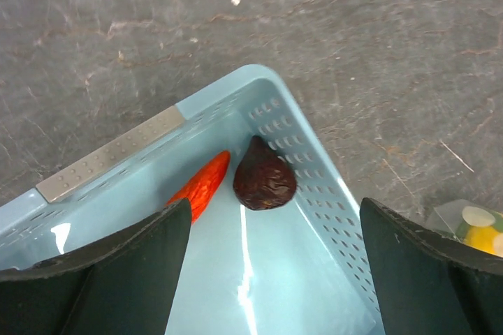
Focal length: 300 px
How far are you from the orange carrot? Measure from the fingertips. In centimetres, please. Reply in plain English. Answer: The orange carrot lies roughly 10.0 centimetres from the fingertips.
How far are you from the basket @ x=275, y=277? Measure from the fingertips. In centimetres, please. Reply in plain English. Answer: The basket lies roughly 15.2 centimetres from the fingertips.
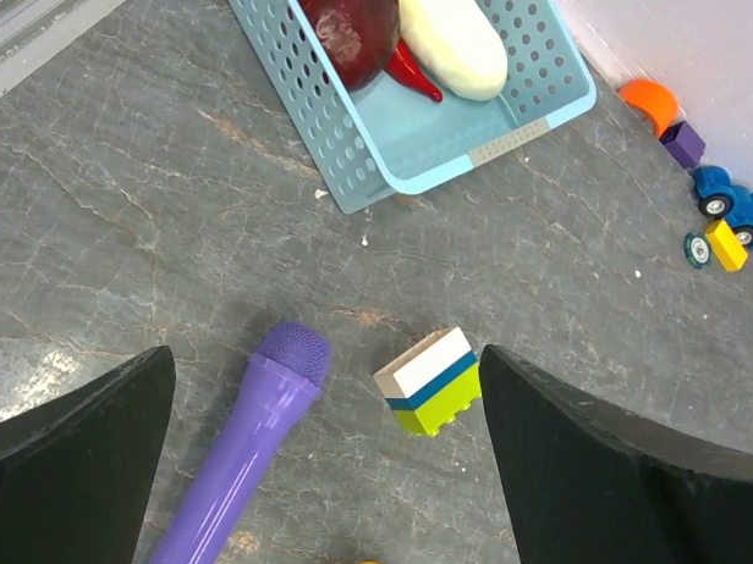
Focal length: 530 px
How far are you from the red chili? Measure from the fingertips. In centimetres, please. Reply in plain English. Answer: The red chili lies roughly 33.1 centimetres from the fingertips.
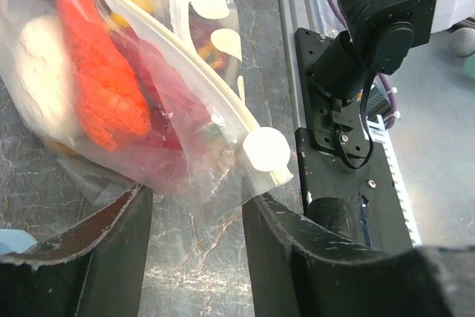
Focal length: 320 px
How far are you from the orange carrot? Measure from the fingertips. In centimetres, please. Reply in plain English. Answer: The orange carrot lies roughly 5.3 centimetres from the fingertips.
